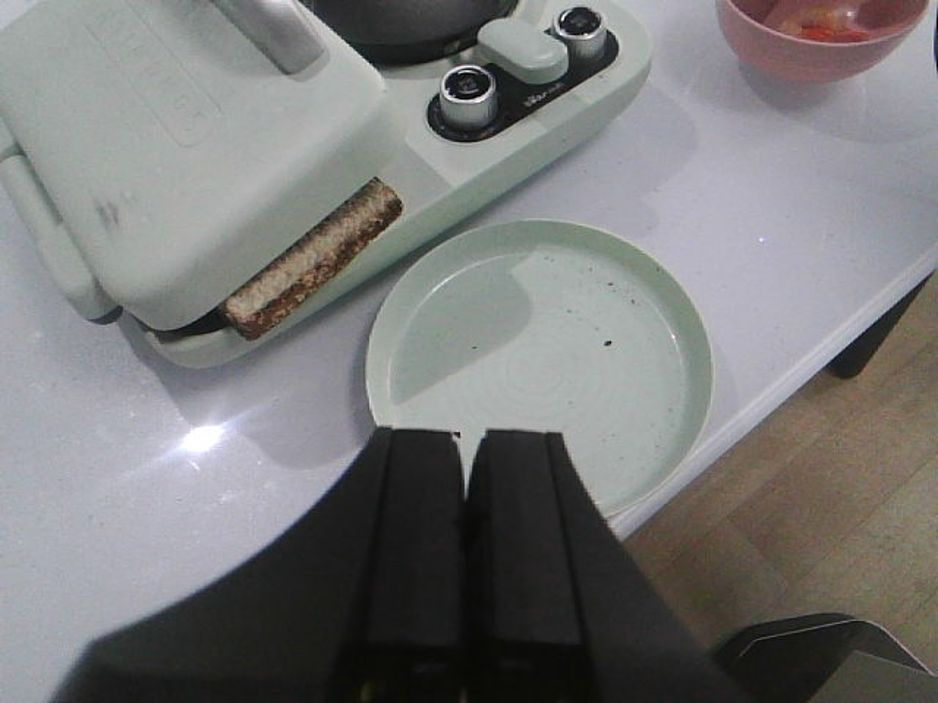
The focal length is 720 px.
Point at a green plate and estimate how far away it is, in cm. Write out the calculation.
Pixel: (543, 344)
Opposite edges: (385, 298), (710, 407)
Size in pixels = sqrt((710 - 385)**2 + (407 - 298)**2) = 343 px
Physical size ~ 18.5 cm
Depth = focal length * physical size / size in pixels = 720 * 18.5 / 343 = 38.8 cm
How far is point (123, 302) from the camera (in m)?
0.328
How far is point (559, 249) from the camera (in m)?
0.436
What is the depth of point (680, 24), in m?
0.545
